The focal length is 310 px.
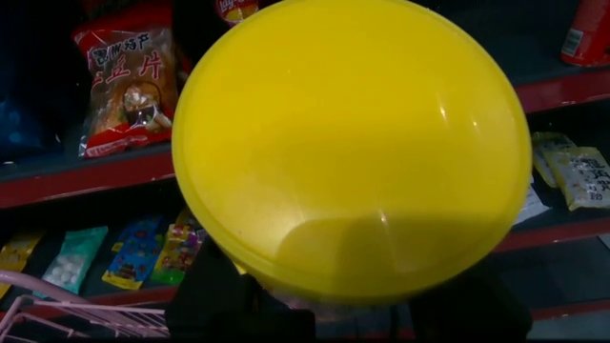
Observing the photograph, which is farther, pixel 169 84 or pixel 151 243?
pixel 151 243

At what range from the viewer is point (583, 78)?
40.3 cm

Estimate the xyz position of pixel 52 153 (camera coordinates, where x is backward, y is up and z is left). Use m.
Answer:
(-0.534, 0.038, 0.435)

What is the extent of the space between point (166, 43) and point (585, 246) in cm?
141.4

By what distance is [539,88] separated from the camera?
1.348 feet

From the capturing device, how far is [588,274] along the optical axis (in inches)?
39.93

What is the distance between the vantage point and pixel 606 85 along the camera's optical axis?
406 millimetres

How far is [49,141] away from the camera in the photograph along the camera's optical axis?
1.757 feet

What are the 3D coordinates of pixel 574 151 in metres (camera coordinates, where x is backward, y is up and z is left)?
(-0.792, 0.061, -0.699)

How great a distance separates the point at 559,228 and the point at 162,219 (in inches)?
40.01

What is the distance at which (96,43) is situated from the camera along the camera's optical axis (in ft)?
1.714

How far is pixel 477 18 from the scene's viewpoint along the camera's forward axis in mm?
574

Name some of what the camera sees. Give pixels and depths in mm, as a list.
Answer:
- cart (86, 310): 525 mm

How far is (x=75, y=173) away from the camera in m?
0.481

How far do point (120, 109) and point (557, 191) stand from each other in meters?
0.962

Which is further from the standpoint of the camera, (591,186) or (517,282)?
(517,282)

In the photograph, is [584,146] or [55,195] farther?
[584,146]

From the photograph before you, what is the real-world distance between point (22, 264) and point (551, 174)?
150.0cm
